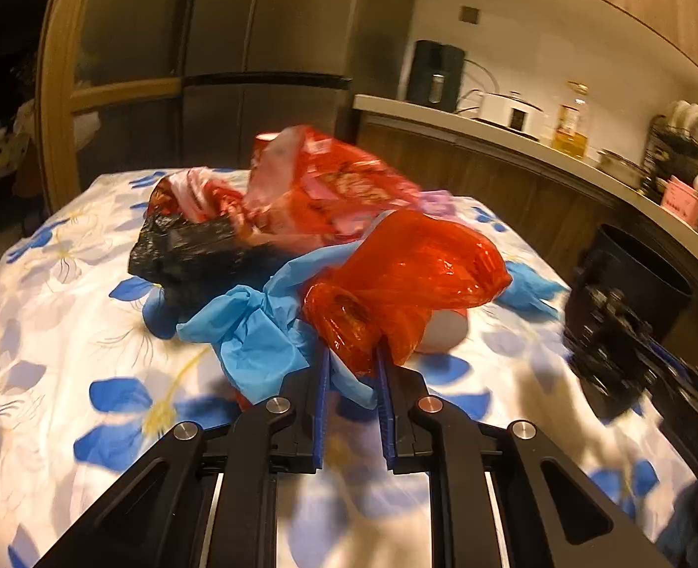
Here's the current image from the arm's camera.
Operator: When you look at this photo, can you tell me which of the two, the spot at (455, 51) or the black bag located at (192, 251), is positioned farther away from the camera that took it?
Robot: the spot at (455, 51)
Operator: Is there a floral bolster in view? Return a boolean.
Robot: false
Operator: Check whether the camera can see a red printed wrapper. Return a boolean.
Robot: true
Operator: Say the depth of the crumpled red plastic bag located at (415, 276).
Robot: 11.2 cm
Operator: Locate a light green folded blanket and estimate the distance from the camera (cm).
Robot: There isn't a light green folded blanket in this view.
